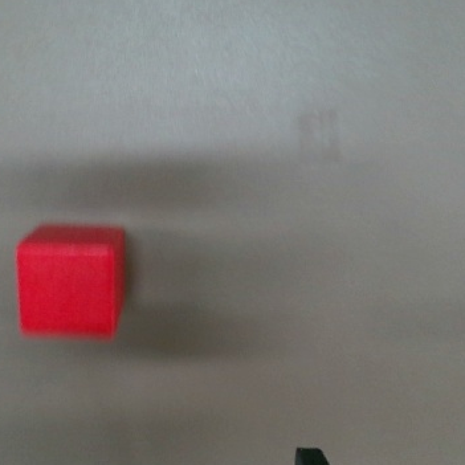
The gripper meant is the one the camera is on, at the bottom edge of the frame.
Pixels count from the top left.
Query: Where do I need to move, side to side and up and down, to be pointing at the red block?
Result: 1.7 in to the left, 2.2 in up.
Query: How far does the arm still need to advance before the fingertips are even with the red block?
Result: Around 3.7 in.
